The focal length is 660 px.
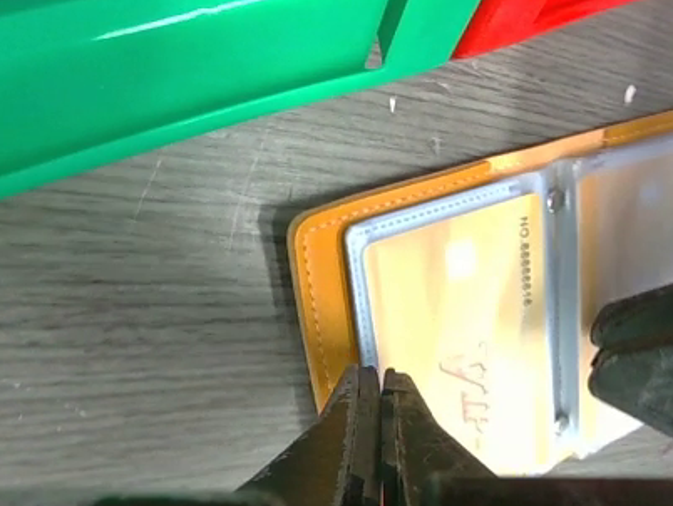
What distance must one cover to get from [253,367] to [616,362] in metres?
0.085

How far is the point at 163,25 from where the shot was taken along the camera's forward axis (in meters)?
0.086

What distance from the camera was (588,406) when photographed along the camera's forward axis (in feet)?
0.634

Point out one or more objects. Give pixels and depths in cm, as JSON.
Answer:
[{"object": "tan-orange folder", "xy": [317, 262], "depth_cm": 14.7}]

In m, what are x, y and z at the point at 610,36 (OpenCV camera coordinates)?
(0.075, -0.059, 0.178)

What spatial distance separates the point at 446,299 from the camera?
162mm

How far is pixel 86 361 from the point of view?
134 millimetres

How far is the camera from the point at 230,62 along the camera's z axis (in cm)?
9.7

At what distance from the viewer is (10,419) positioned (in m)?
0.130

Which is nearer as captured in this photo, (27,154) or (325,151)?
(27,154)

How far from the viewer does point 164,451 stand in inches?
5.72

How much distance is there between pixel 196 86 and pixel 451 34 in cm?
4.3

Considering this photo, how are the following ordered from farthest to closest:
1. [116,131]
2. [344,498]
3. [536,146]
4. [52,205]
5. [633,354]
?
[536,146] → [633,354] → [52,205] → [116,131] → [344,498]

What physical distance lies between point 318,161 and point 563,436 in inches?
4.49

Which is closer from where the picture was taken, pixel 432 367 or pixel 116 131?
pixel 116 131

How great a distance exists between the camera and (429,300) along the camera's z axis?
0.525 feet

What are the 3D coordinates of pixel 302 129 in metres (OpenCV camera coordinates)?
(-0.007, -0.026, 0.144)
